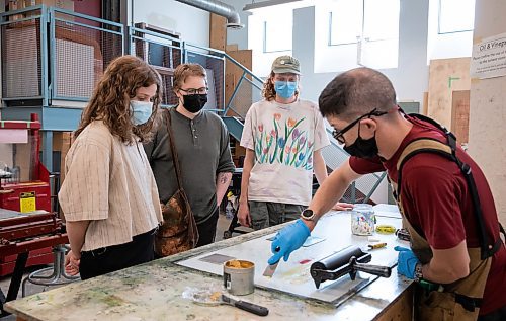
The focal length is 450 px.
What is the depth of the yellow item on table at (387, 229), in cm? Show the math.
Edge pixels: (375, 229), (395, 229)
True span: about 8.0 cm
Span in the image = 395 - 375 = 20 px
Depth = focal length * true span / span in the image = 450 * 8.0 / 20 = 180.0 cm
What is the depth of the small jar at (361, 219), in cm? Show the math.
Edge pixels: (363, 203), (363, 235)
True span: about 12.5 cm
Span in the image = 235 - 203 = 32 px
Depth = focal length * true span / span in the image = 450 * 12.5 / 32 = 175.8 cm
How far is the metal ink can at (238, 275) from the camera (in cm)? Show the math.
Edge pixels: (238, 259), (238, 295)
True span: about 9.0 cm
Span in the image = 295 - 259 = 36 px
Depth = focal length * true span / span in the image = 450 * 9.0 / 36 = 112.5 cm
